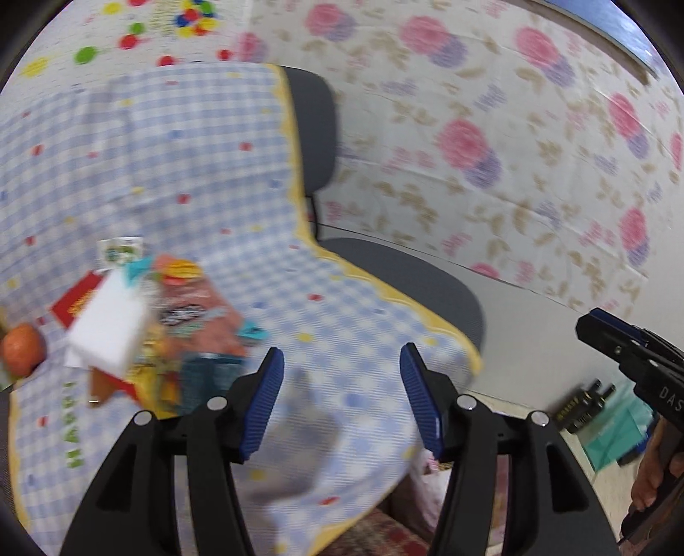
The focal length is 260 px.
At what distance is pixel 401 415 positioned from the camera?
0.678ft

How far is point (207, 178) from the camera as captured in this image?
329mm

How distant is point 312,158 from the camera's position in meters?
0.440

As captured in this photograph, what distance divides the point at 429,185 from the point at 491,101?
0.249 m

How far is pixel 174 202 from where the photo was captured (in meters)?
0.304

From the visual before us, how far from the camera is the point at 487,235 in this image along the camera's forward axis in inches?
20.50

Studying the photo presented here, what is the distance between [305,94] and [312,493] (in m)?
0.562

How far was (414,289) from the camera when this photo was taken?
1.200ft

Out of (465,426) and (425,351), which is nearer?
(465,426)

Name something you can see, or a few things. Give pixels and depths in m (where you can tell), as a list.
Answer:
- blue checked cloth [334,325]: 0.296 m
- white block [109,323]
- small white packet [120,250]: 0.229 m
- orange snack wrapper [193,308]: 0.212 m
- red card [75,300]
- orange fruit [22,349]

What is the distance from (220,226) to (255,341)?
8.57 inches

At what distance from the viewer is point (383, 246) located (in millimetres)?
468

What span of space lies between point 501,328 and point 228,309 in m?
0.656

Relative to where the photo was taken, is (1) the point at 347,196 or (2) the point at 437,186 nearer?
(2) the point at 437,186

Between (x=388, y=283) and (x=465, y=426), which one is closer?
(x=465, y=426)

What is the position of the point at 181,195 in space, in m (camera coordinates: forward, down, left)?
(0.309, -0.133, 0.227)

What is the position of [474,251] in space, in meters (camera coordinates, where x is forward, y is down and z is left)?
(0.552, -0.087, -0.308)

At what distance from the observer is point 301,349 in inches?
10.17
